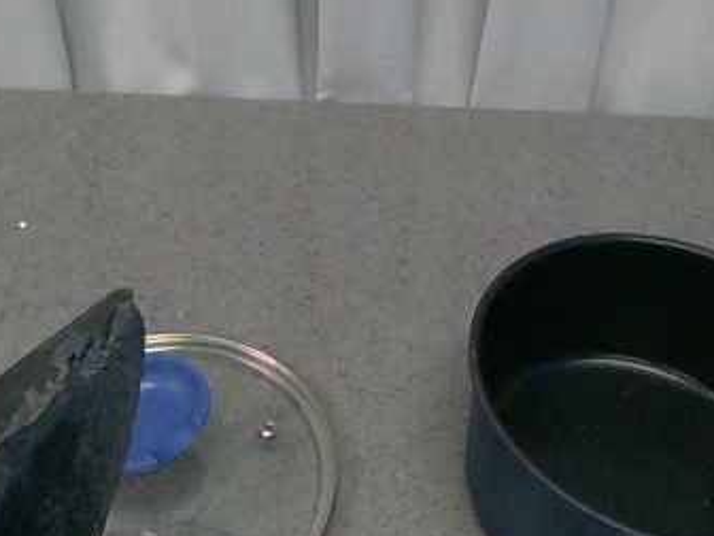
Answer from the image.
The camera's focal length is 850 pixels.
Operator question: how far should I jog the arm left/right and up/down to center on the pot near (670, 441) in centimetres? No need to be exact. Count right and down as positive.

(12, 26)

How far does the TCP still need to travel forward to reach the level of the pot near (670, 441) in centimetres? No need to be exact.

22

